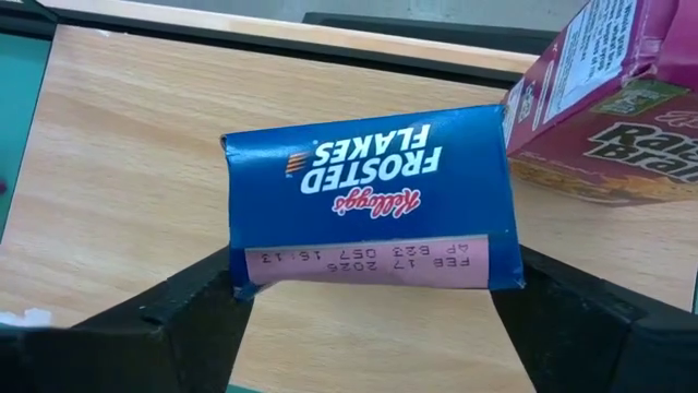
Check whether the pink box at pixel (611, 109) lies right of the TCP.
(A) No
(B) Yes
B
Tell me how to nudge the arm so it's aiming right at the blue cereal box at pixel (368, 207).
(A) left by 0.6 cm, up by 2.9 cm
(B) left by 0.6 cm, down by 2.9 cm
A
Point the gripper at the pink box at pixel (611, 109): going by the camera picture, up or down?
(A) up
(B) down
A
